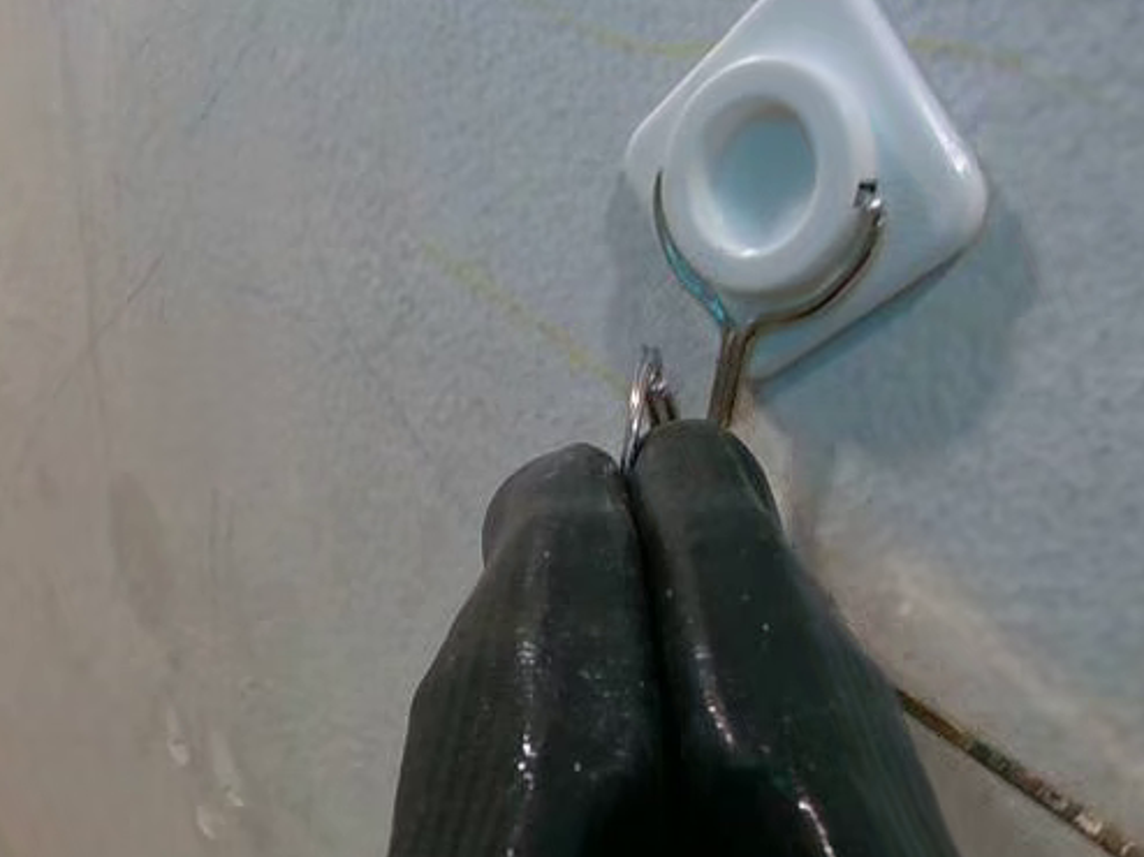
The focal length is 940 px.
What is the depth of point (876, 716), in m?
0.06
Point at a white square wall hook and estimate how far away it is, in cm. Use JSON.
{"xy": [809, 107], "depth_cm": 10.9}
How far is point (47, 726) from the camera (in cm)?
44.0
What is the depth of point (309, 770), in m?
0.25
